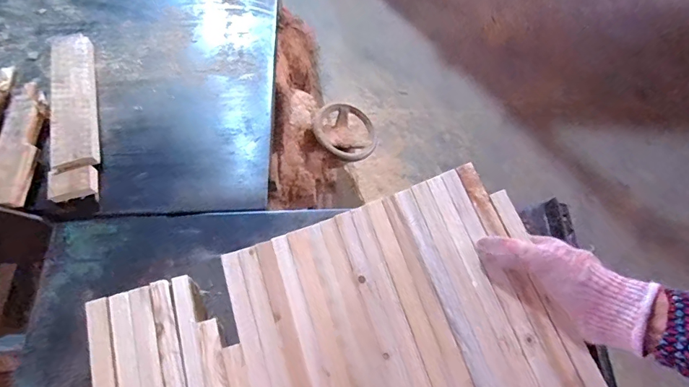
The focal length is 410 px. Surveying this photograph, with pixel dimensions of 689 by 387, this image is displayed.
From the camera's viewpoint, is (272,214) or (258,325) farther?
(272,214)

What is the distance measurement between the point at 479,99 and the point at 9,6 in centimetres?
126.4

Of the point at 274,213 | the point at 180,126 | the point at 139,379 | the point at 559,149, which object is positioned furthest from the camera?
the point at 559,149

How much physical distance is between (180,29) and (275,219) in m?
0.325

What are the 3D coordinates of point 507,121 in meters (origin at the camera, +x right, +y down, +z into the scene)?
(0.550, -0.243, 1.391)

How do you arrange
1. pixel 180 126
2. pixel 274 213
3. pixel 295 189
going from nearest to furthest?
pixel 274 213
pixel 180 126
pixel 295 189

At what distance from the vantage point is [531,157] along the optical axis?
4.373ft

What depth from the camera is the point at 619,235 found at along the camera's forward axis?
1278 mm

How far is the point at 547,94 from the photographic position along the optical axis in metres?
1.487

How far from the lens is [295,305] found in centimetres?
39.1

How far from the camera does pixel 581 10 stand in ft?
5.242

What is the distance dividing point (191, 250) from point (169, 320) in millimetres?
101

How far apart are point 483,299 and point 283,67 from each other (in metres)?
0.473

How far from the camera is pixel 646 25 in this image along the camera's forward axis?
1.603 m

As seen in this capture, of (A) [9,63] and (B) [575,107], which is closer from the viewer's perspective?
(A) [9,63]

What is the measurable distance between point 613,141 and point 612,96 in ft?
0.617

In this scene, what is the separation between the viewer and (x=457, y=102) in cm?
145.0

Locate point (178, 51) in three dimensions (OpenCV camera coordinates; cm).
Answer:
(-23.2, -19.8, 57.3)

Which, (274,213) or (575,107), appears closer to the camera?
(274,213)

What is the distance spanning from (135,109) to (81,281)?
226mm

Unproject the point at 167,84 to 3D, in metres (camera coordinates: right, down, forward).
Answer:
(-0.238, -0.146, 0.553)

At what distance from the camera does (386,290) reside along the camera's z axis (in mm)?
395

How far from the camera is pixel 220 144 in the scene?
515mm
